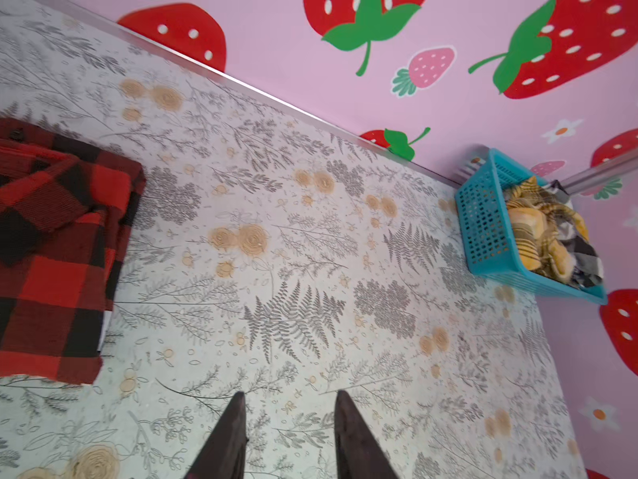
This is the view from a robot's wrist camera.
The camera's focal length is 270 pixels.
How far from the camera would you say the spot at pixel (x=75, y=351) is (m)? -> 0.198 metres
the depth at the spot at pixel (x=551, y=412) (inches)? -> 22.2 inches
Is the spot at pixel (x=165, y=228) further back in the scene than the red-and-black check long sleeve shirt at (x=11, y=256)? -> Yes
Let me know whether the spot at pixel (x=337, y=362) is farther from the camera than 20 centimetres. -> Yes
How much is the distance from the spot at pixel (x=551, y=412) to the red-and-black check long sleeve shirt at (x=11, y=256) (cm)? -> 85.5 centimetres
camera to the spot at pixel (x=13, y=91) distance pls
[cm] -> 26.8 centimetres
